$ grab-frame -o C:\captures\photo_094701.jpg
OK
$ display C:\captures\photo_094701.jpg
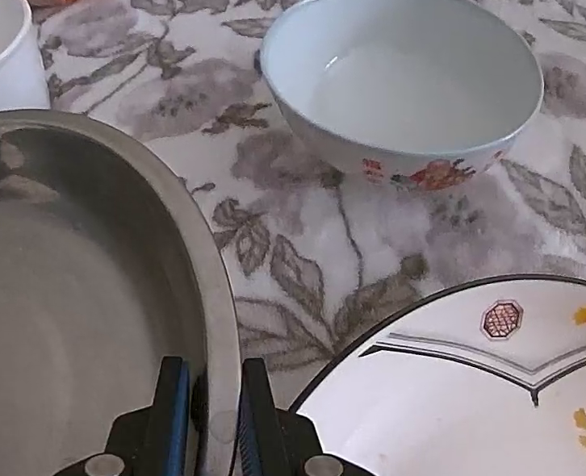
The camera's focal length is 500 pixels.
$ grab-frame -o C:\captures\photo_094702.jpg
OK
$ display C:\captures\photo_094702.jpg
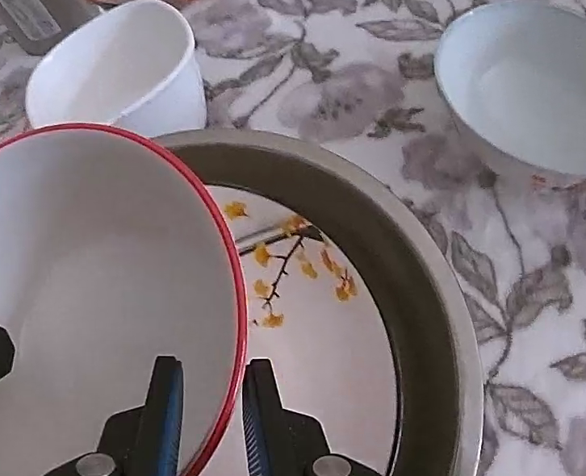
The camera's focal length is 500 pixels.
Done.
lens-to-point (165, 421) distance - 8.9 cm
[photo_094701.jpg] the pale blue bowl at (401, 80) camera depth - 21.9 cm
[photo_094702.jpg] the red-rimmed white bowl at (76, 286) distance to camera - 16.2 cm
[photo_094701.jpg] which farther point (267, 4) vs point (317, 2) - point (267, 4)
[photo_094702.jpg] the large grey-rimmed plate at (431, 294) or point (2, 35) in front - the large grey-rimmed plate at (431, 294)
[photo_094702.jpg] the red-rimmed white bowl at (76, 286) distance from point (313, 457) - 11.3 cm
